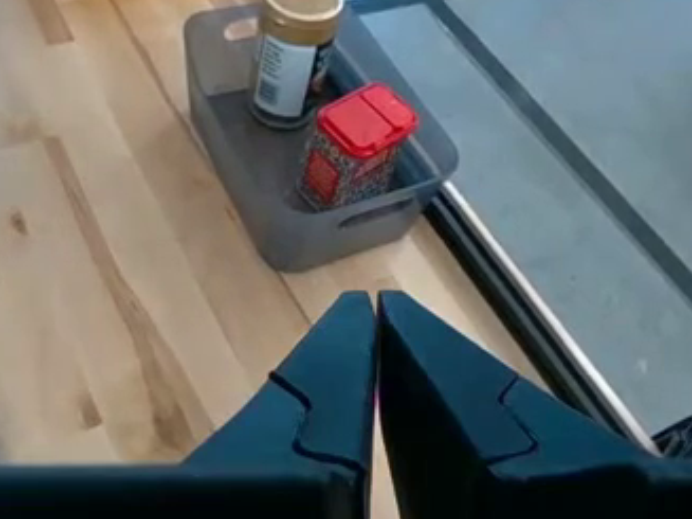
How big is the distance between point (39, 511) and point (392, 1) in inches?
89.33

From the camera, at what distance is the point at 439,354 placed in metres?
0.083

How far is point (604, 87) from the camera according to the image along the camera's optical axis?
2131 millimetres

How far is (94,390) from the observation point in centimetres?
41.1

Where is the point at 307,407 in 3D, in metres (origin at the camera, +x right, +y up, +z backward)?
(-0.004, -0.014, -0.069)

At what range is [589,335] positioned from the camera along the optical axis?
1.600 metres

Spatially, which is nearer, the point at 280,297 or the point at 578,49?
the point at 280,297

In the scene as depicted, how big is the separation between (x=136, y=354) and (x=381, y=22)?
6.005 ft

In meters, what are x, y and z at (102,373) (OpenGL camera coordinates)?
(-0.148, -0.069, -0.418)

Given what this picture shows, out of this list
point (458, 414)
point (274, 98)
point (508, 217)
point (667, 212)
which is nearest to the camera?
point (458, 414)

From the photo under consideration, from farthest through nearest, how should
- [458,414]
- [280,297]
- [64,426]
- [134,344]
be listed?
1. [280,297]
2. [134,344]
3. [64,426]
4. [458,414]

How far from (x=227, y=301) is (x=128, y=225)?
0.296 feet

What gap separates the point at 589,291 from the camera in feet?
5.483

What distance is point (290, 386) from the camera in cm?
7.3

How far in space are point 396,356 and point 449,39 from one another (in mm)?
2142

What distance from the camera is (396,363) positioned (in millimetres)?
89

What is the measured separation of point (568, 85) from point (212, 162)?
1.810 metres

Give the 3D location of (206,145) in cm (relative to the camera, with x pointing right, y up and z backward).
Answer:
(-10.7, 8.7, -51.6)

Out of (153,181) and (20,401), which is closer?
(20,401)

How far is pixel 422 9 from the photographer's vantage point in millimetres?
2145

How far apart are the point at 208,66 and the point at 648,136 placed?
72.27 inches

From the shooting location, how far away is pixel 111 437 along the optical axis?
0.400 metres

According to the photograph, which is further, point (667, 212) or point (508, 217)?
point (667, 212)
